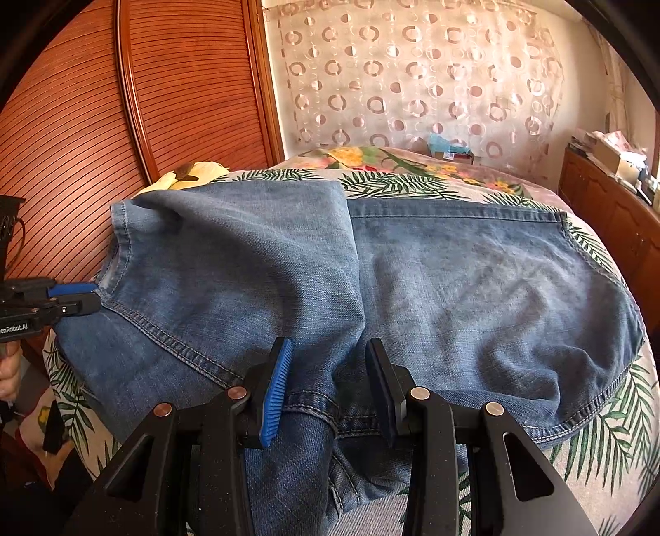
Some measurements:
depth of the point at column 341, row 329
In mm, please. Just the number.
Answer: 140
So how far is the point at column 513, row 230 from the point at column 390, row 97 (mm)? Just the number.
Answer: 1967
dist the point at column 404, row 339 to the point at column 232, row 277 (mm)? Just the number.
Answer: 112
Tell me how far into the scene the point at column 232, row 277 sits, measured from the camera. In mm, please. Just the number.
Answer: 170
